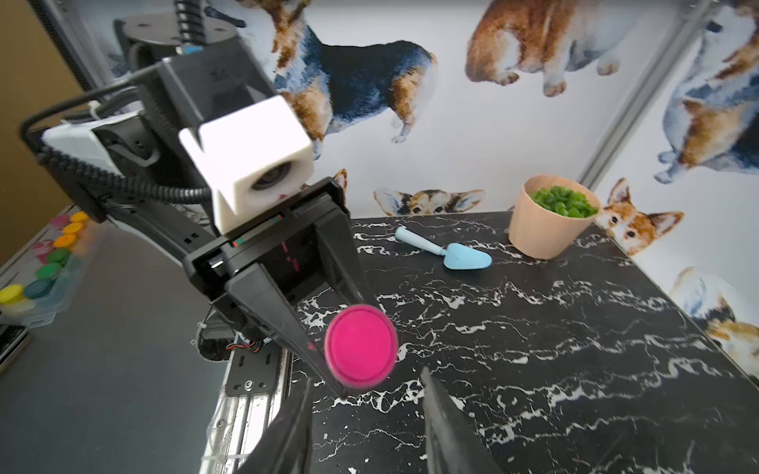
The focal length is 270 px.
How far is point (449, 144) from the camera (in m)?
0.587
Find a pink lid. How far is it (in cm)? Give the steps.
Position in the image: (362, 338)
Endpoints: (325, 346), (397, 346)
Apparent span = 397 - 325 = 72 px
True span ≈ 3.0 cm
Distance = focal length · true span / apparent span = 270 · 3.0 / 72 = 11.2 cm
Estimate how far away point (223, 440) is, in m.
0.342
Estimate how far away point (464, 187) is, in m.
0.664
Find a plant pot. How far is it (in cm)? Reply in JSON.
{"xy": [541, 232], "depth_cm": 50.4}
